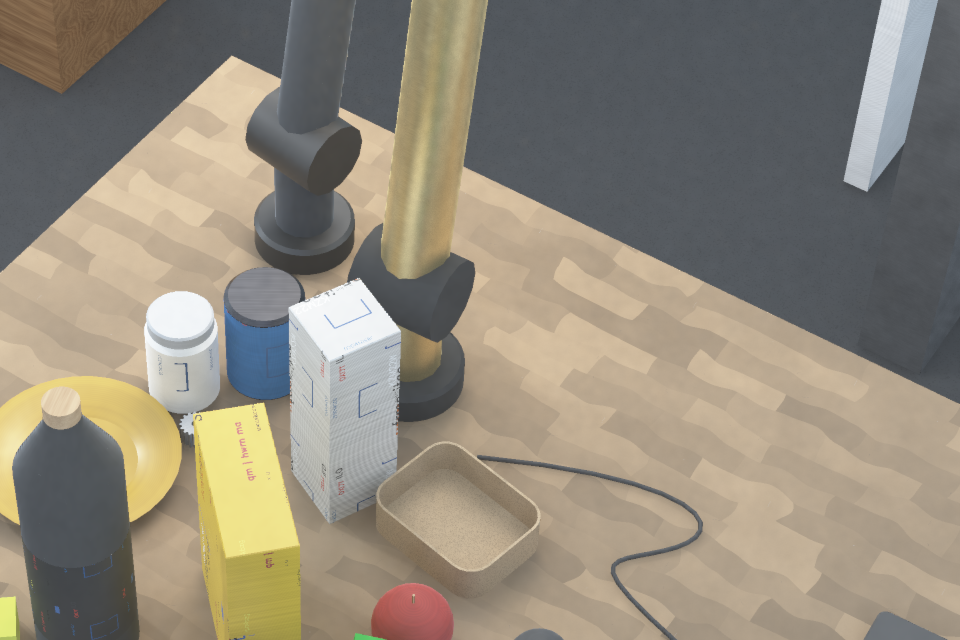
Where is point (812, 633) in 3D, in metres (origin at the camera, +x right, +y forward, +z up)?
(0.290, 2.248, -0.274)

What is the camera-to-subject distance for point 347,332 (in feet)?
7.084

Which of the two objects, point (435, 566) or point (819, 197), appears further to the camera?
point (819, 197)

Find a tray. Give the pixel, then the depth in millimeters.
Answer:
[457,519], 2310 millimeters

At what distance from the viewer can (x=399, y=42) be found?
3.785m

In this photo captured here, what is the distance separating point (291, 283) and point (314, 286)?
0.487ft

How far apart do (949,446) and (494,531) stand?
440mm

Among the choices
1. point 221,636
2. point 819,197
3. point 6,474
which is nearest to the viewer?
point 221,636

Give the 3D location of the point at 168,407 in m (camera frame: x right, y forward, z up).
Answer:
(-0.287, 2.371, -0.081)

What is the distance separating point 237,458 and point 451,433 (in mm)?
348

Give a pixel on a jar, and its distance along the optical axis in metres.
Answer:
(182,352), 2.315 metres

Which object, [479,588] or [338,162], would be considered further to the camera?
[338,162]

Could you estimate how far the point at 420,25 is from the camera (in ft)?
6.937

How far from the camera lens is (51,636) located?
215.2cm

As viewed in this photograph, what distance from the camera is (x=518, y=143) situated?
3.654m

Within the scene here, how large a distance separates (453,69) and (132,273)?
0.507 metres

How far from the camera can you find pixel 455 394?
2391mm

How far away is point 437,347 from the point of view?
7.748 feet

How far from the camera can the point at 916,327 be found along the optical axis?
10.950 ft
